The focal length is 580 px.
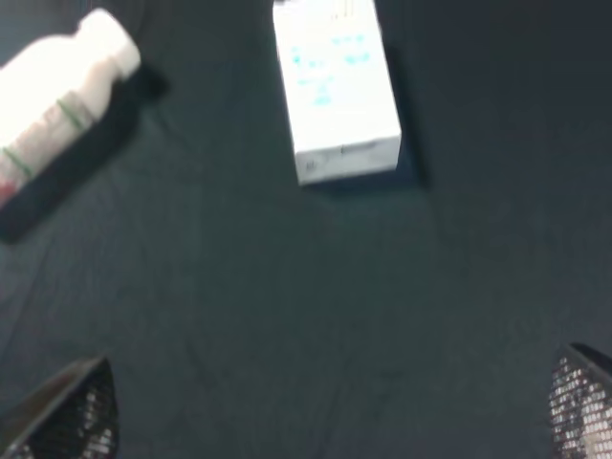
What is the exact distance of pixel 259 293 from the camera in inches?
14.06

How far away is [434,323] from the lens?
35.0 centimetres

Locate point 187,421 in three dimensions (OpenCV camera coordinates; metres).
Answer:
(-0.068, 0.108, 0.331)

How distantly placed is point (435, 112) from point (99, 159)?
228 mm

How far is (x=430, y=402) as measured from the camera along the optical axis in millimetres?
334

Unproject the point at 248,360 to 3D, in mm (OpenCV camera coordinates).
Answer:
(-35, 77, 343)

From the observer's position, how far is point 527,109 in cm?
40.2

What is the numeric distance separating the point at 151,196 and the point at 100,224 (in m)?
0.036

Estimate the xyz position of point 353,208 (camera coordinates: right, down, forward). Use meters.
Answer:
(0.029, -0.014, 0.377)

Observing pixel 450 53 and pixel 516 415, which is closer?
pixel 516 415

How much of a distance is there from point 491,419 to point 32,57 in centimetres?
34.3

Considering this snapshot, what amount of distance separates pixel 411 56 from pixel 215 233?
0.188 meters

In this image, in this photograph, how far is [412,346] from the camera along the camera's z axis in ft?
1.134

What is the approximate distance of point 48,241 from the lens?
0.367m

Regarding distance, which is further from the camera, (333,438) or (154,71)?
(154,71)

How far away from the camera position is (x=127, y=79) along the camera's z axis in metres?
0.406

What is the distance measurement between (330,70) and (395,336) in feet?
0.540

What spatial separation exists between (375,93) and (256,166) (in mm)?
92

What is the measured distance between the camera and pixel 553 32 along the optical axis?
42.4 cm

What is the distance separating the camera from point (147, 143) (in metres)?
0.391
